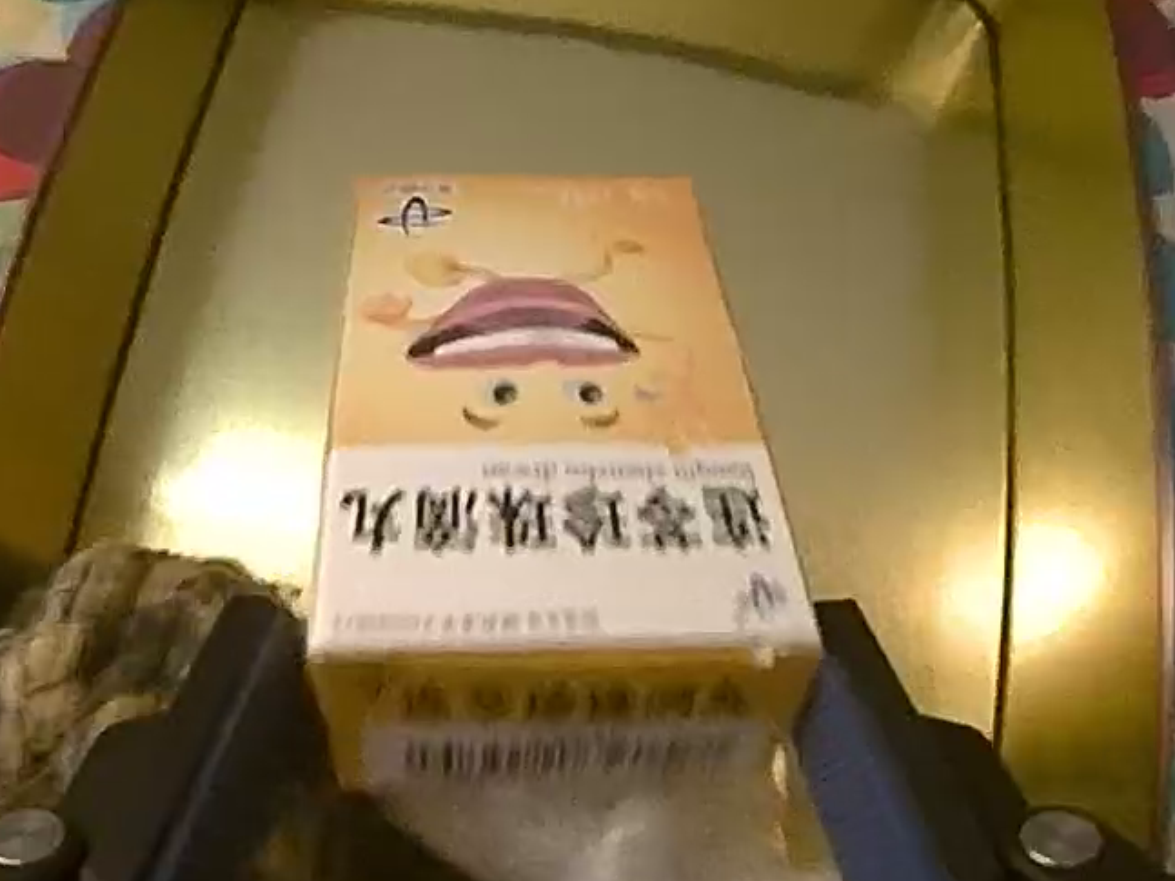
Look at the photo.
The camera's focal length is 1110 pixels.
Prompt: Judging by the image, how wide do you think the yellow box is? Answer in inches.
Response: 1.9 inches or so.

